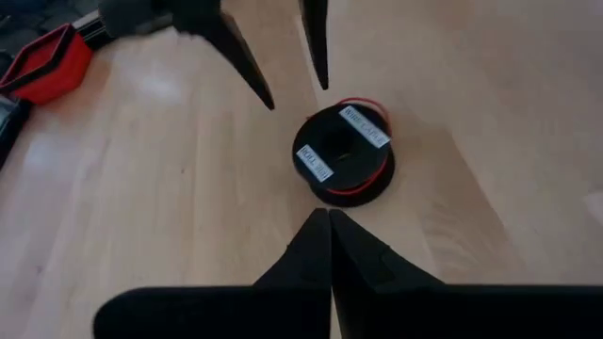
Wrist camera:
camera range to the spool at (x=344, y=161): 20.2 centimeters
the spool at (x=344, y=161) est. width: 6.6 centimeters
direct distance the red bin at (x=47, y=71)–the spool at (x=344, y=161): 49.8 centimeters
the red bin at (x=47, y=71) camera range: 44.9 centimeters
